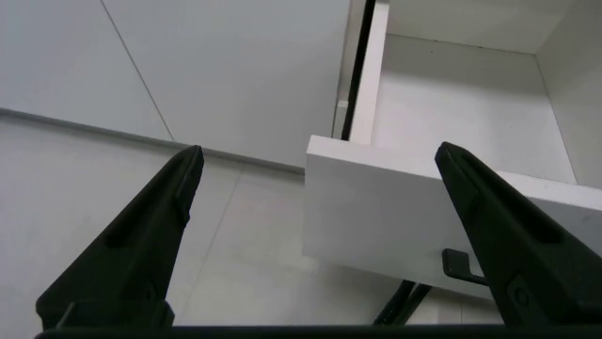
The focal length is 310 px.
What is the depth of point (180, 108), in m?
0.653
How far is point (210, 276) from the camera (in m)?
0.680
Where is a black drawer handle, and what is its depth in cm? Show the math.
Pixel: (456, 264)
Edge pixels: (462, 280), (468, 254)
Span in pixels = √((468 − 462)² + (280 − 254)²) = 27 px
Actual span ≈ 2.4 cm
Distance from the camera = focal length × actual span / span in pixels = 310 × 2.4 / 27 = 27.6 cm
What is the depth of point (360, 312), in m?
0.648
